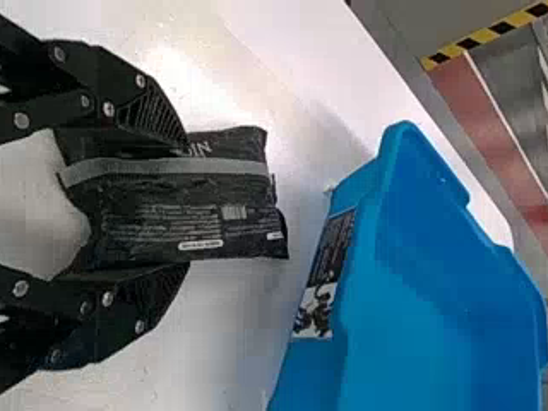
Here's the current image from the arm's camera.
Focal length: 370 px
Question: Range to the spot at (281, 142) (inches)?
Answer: 11.4 in

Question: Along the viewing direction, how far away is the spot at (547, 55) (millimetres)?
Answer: 5963 mm

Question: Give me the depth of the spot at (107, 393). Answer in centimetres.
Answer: 18.3 cm

